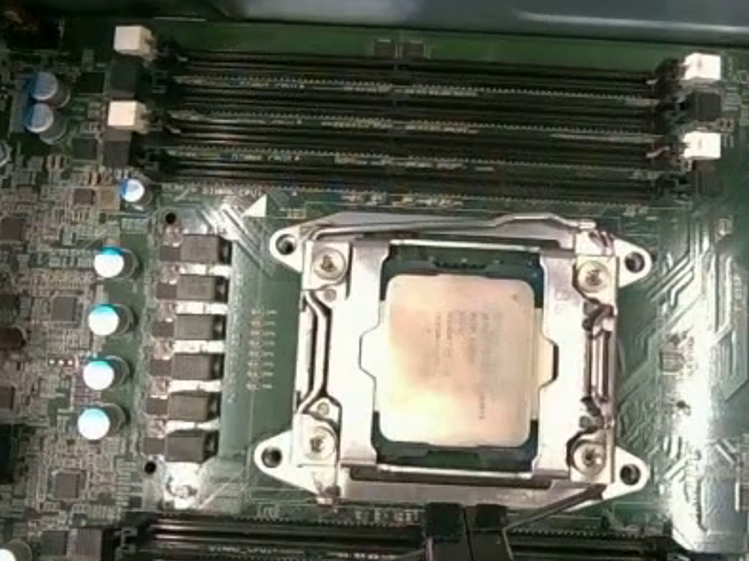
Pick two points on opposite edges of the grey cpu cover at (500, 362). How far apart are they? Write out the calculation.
Actual size ≈ 8.4 cm
Edges: (294, 359), (616, 364)
Size in the image = sqrt((616 - 294)^2 + (364 - 359)^2) = 322 px
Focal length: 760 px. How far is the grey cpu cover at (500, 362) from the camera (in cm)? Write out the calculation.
Depth = focal length * actual size / size in the image = 760 * 8.4 / 322 = 19.8 cm
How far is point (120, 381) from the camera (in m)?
0.20
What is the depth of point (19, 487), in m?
0.20
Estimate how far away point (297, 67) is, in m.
0.21
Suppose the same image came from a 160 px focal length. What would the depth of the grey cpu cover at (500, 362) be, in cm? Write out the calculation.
Depth = focal length * actual size / size in the image = 160 * 8.4 / 322 = 4.2 cm
